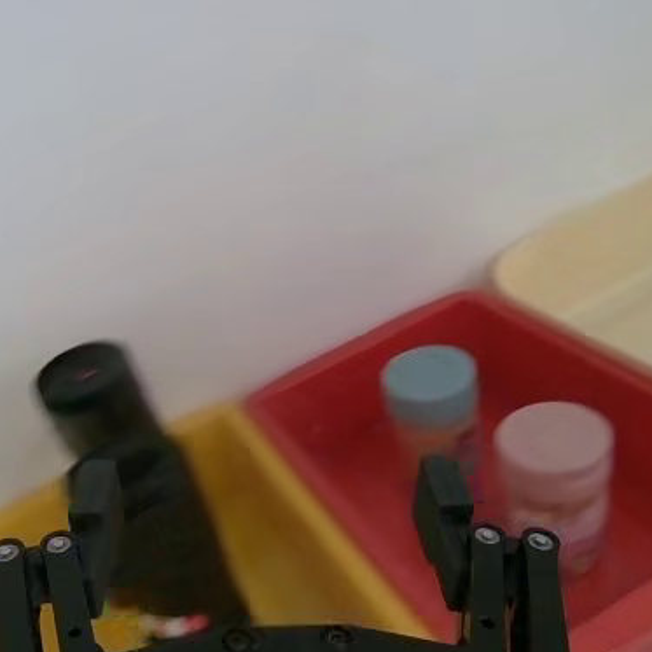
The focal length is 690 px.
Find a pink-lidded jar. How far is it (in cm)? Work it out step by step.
Pixel: (554, 446)
Endpoints: (506, 488), (609, 488)
Apparent span = 609 - 506 = 103 px
Real span ≈ 4.6 cm
Depth = focal length × real span / apparent span = 690 × 4.6 / 103 = 30.8 cm
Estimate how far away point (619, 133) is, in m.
0.480
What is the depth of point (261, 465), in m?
0.385
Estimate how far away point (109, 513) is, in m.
0.162
